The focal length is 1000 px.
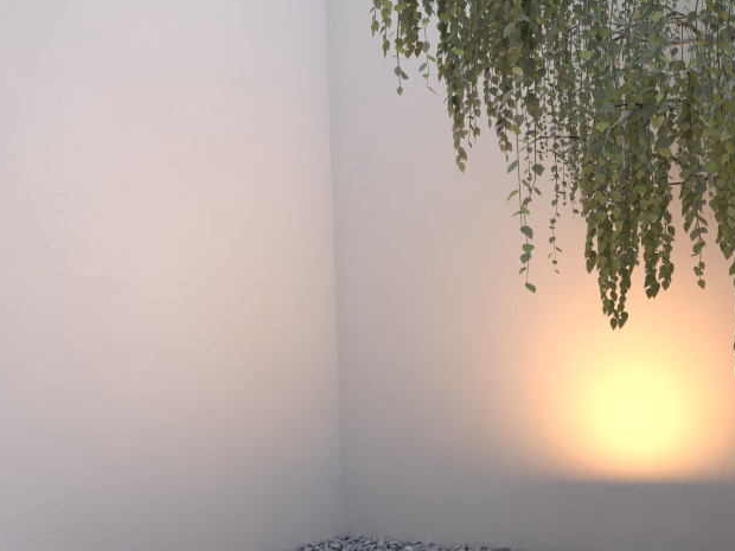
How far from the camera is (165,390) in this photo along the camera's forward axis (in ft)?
13.1

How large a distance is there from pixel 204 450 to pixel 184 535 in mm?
325

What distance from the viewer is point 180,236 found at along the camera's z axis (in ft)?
13.4

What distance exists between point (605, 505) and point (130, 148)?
2.22 metres

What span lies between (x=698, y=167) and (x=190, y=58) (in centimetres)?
210

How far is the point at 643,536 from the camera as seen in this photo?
11.6 feet

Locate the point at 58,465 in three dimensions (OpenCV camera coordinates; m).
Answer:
(-1.01, 0.65, 3.67)

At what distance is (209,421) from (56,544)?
0.72 metres

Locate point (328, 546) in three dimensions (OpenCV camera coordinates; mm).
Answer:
(-142, 1180, 4409)

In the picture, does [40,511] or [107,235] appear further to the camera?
[107,235]

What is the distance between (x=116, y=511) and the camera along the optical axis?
380 centimetres

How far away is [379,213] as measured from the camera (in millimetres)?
4484

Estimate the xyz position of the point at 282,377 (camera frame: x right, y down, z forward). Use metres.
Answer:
(-0.34, 0.44, 4.40)

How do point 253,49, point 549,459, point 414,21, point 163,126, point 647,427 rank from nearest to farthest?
point 414,21 < point 647,427 < point 549,459 < point 163,126 < point 253,49

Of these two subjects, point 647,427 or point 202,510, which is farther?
point 202,510

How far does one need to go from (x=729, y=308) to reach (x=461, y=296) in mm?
1200

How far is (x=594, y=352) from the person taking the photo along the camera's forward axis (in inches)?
146

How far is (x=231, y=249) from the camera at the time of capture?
168 inches

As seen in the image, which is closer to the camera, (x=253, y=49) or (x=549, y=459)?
(x=549, y=459)

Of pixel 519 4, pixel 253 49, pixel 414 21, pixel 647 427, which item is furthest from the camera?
pixel 253 49

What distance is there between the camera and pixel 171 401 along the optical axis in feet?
13.1

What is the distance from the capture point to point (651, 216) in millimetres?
1993

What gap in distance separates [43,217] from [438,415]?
5.43 ft
